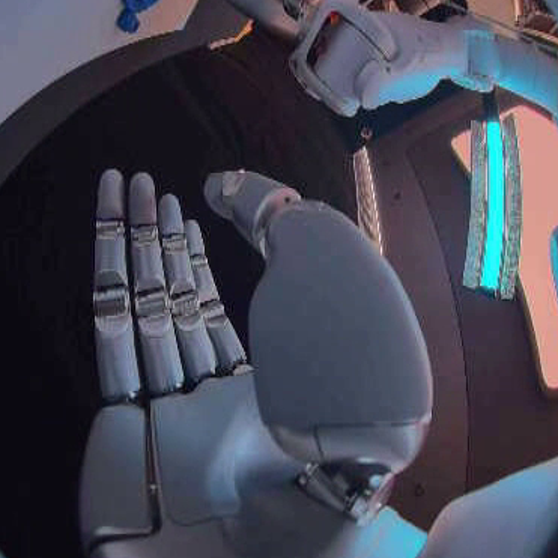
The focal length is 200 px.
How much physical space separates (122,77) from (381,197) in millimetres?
2245

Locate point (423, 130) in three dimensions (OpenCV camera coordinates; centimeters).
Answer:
(170.4, -129.2, 176.2)

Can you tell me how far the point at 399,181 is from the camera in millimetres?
1835

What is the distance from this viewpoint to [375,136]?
2.297 metres

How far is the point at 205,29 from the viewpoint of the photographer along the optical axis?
11.50 inches

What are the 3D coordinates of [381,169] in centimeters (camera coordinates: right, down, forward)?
(121.4, -98.3, 207.1)

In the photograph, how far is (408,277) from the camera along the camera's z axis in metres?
1.491

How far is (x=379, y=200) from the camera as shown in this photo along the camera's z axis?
6.403ft

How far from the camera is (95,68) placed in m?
0.126

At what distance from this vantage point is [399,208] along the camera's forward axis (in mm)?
1747

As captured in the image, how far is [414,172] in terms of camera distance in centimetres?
172.9

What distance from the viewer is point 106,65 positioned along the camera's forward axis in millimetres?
139

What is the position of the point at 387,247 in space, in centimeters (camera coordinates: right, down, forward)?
(99.2, -21.2, 171.6)
